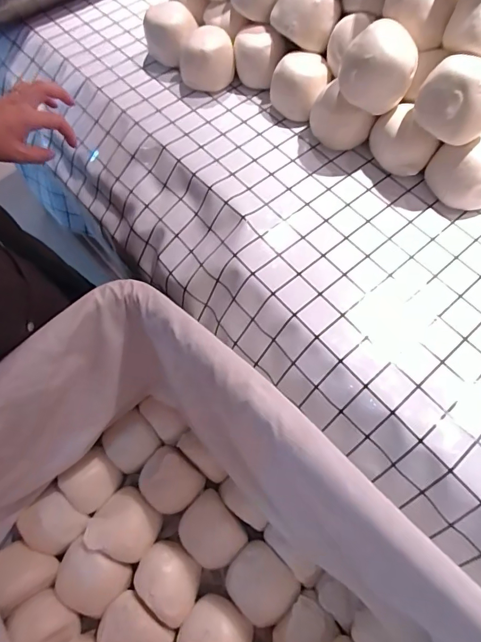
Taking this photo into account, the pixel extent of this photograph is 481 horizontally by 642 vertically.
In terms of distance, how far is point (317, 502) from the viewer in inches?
15.69

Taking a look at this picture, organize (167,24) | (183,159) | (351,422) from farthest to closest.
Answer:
(167,24) > (183,159) > (351,422)

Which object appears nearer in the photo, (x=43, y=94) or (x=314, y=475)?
(x=314, y=475)

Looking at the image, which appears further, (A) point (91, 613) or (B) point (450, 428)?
(A) point (91, 613)

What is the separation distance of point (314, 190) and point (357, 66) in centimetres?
15.5

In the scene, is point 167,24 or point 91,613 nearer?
point 91,613

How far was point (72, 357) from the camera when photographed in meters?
0.471

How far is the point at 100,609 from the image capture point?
550 mm

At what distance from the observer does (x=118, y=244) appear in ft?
2.161

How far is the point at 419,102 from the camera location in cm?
47.3

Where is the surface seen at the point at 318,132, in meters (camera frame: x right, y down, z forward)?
(0.115, -0.277, 0.590)

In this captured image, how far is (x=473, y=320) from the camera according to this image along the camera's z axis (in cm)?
45.3

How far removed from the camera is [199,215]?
0.583 meters

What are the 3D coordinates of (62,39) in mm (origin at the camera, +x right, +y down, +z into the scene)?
(-329, -522, 755)

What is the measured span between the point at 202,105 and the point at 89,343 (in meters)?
0.422

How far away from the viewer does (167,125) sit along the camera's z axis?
2.093 ft

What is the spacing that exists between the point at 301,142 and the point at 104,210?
33.1 centimetres

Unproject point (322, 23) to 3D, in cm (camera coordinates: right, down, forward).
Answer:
(11.6, -41.9, 55.8)

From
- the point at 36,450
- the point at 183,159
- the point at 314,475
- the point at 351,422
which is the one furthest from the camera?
the point at 183,159

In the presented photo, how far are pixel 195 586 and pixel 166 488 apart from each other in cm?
12.3

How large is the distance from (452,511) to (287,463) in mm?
165

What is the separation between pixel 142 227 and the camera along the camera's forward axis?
62.1 centimetres

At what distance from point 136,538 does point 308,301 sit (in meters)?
0.384
